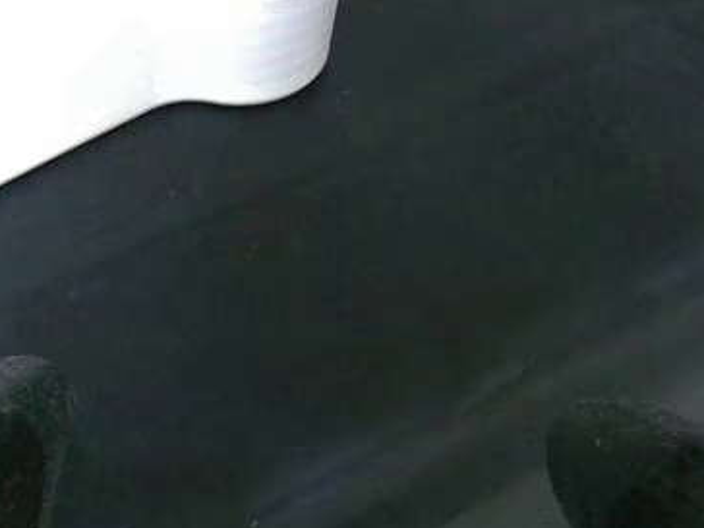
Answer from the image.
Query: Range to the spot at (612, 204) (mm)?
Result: 223mm
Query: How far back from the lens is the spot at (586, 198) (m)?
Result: 0.223m
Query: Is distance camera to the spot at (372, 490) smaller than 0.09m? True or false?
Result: false
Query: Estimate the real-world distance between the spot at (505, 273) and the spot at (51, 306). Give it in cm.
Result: 11.2cm
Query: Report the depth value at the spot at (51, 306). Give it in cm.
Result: 18.1cm
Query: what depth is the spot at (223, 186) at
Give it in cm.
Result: 20.8cm
